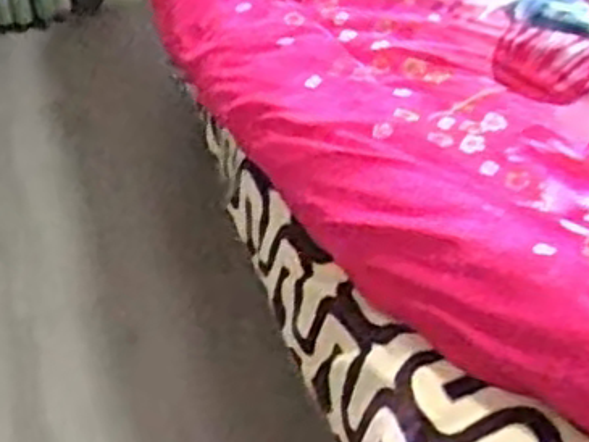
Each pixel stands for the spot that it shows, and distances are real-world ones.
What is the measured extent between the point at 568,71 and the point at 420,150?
215mm

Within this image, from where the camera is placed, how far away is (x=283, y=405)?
1475 millimetres

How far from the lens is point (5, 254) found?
70.58 inches

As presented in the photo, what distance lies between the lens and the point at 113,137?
174.8cm

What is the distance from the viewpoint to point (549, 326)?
2.670 ft

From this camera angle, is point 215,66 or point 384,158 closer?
point 384,158

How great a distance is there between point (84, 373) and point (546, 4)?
0.886 metres

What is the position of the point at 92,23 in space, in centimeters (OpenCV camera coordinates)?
(-43.5, -42.7, 215.0)

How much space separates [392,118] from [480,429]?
14.02 inches

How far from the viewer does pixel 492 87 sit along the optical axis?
111.7 cm

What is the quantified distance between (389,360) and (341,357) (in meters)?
0.075

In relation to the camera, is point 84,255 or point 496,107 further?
point 84,255

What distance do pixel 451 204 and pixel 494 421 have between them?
196 millimetres

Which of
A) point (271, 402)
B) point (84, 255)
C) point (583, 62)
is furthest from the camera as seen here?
point (84, 255)

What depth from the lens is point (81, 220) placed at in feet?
5.679

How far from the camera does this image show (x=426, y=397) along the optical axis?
0.876m

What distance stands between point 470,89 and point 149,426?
2.322 feet

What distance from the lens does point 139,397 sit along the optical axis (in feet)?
5.049

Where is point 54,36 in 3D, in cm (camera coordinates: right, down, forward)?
(-52.2, -40.2, 215.9)

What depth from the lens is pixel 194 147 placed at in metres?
1.649

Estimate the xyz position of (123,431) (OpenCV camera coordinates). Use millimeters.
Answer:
(-251, 308, 1487)

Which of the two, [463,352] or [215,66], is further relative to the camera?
[215,66]

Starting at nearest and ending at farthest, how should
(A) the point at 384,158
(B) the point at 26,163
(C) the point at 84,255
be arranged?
(A) the point at 384,158 < (C) the point at 84,255 < (B) the point at 26,163
